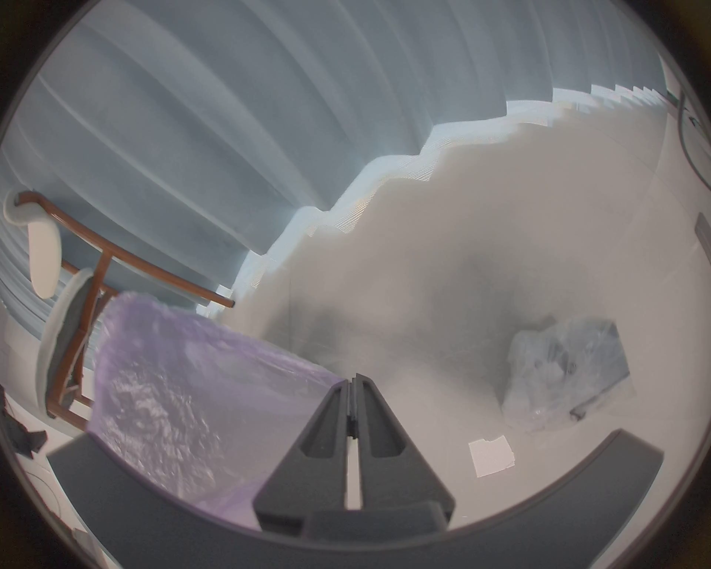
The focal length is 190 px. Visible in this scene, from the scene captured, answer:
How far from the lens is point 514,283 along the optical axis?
0.633ft

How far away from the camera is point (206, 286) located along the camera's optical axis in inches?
19.44

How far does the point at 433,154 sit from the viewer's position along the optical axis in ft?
1.25

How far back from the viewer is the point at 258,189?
1.298 ft

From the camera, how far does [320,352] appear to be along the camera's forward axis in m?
0.31

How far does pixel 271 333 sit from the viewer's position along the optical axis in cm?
40.6

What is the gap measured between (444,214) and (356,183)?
0.831 feet

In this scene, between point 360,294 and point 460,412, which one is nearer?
point 460,412

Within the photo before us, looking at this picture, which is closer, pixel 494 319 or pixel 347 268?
pixel 494 319

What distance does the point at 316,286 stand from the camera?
0.39 metres

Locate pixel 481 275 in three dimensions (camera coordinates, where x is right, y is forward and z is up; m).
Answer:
(0.165, 0.221, 0.012)

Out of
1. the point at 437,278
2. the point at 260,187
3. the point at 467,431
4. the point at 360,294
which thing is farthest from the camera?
the point at 260,187

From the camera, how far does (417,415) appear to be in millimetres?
191

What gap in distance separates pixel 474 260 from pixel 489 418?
0.640 feet

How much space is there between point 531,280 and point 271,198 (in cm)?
52.8

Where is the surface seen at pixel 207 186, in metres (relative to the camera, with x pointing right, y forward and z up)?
(-0.308, 0.313, 0.206)

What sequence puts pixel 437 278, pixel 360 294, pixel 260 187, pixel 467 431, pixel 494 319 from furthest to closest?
pixel 260 187 > pixel 360 294 > pixel 437 278 > pixel 494 319 > pixel 467 431

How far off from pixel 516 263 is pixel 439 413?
0.672 feet

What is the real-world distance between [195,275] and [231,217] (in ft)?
0.75

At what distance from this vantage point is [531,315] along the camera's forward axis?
0.551ft

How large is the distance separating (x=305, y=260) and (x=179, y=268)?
14.41 inches

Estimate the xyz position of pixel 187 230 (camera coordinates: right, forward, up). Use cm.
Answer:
(-43.7, 39.5, 14.3)

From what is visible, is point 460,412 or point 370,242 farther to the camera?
point 370,242
